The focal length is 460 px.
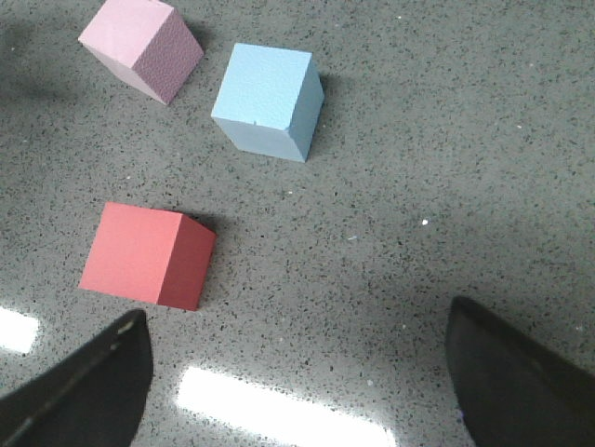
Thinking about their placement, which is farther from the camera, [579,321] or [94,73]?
[94,73]

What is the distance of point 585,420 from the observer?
6.5 cm

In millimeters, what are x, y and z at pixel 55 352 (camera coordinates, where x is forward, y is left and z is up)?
(367, 190, -111)

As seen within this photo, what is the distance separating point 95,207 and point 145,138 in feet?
0.241

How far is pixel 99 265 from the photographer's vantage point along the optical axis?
312mm

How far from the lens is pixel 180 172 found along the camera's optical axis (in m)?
0.388

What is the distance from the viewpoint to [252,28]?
414 millimetres

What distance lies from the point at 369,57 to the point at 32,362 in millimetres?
368

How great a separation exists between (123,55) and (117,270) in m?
0.169

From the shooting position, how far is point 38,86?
0.450m

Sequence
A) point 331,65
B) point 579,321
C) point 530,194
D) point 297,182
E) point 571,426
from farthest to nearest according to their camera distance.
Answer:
point 331,65 > point 297,182 > point 530,194 > point 579,321 > point 571,426

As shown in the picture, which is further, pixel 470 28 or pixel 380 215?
pixel 470 28

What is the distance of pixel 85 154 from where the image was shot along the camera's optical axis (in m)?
0.415

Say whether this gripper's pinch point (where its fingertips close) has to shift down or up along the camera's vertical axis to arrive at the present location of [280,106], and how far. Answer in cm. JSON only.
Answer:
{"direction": "up", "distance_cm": 10.4}

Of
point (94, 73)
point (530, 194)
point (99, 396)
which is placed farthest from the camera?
point (94, 73)

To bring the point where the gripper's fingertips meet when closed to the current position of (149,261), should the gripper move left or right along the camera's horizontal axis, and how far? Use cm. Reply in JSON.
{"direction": "left", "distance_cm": 10.0}

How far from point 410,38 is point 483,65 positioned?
0.062 metres

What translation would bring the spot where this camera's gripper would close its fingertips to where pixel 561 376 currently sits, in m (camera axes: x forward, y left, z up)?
(-0.038, -0.042, 0.004)

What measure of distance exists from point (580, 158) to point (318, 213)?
0.188 metres

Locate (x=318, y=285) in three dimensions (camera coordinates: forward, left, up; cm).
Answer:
(33.7, -1.8, -5.3)

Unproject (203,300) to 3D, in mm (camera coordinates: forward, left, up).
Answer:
(353, 70, -67)

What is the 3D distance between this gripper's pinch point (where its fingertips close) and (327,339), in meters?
0.217

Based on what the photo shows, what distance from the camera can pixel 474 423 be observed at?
0.103 meters

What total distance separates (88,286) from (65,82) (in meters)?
0.235

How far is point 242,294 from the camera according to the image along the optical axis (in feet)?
1.139

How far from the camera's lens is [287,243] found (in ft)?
1.151

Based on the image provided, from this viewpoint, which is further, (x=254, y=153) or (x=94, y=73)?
(x=94, y=73)
